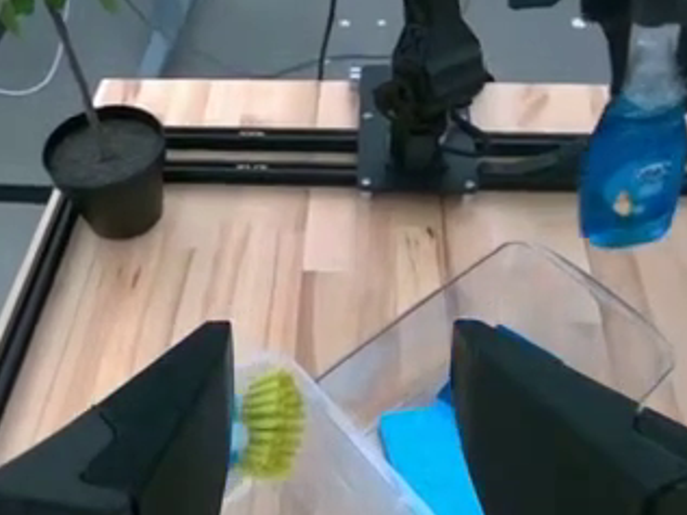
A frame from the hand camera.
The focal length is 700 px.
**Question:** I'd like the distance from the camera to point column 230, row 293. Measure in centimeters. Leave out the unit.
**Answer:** 67.6

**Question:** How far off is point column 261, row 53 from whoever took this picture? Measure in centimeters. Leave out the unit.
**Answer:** 240.3

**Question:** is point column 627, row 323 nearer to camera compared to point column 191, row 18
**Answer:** Yes.

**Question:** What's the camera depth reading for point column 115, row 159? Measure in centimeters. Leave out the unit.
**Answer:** 66.6

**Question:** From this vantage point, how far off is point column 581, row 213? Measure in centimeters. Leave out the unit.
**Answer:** 56.2

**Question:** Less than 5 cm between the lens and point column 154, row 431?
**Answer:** No.

